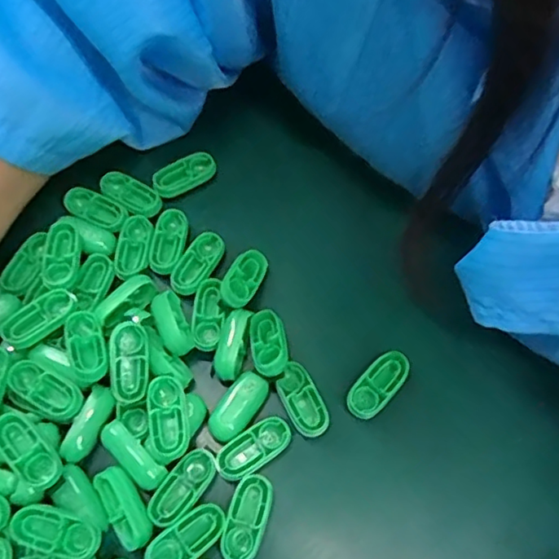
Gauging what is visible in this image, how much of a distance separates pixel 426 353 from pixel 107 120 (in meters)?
0.191

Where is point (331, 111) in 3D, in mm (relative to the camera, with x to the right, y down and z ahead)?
(26, -83, 290)

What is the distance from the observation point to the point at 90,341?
257mm

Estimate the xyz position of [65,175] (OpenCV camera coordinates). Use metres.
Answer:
(-0.112, -0.054, 0.305)

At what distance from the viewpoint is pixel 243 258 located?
0.285 meters

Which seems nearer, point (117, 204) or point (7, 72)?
point (7, 72)

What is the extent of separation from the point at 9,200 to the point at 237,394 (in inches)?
5.47

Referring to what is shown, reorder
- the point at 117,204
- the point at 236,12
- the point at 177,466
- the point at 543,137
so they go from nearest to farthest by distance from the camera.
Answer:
the point at 543,137, the point at 177,466, the point at 236,12, the point at 117,204

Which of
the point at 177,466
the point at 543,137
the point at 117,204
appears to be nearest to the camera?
the point at 543,137

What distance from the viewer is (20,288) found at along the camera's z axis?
280 millimetres

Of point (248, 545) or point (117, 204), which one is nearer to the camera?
point (248, 545)

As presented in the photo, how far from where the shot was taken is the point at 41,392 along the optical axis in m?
0.248

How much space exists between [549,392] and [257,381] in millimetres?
129

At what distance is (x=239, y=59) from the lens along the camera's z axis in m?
0.293

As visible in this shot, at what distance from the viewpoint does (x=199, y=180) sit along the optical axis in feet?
1.011

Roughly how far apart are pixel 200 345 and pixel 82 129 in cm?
11.6

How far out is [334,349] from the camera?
0.954 feet

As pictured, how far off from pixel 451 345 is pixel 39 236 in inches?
8.15

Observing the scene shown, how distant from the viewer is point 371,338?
289 millimetres

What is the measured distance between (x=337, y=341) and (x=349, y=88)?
121 millimetres

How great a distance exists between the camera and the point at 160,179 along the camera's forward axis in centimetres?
30.5

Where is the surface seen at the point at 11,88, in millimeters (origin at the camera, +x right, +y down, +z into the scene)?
(-114, -81, 249)

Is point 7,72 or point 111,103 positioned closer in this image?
point 7,72
